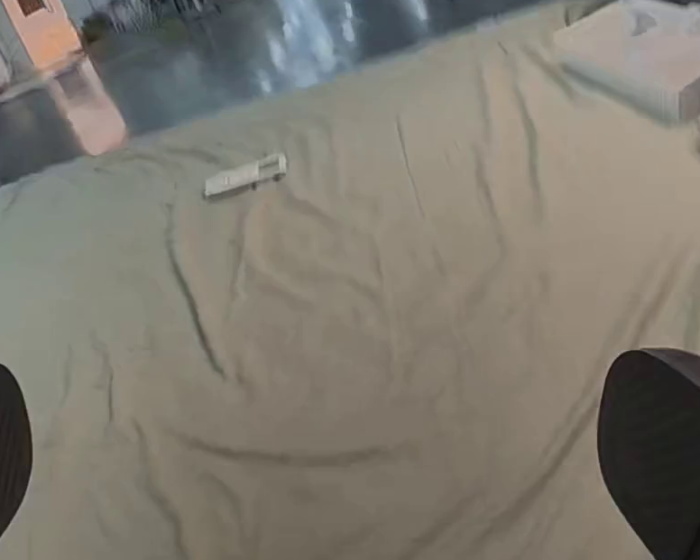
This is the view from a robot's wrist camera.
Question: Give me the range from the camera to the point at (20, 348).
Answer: The point at (20, 348) sits 72.6cm from the camera.

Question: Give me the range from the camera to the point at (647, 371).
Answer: The point at (647, 371) sits 8.9cm from the camera.

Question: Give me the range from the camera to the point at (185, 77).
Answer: The point at (185, 77) sits 348.0cm from the camera.

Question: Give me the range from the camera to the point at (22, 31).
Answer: The point at (22, 31) sits 590.0cm from the camera.

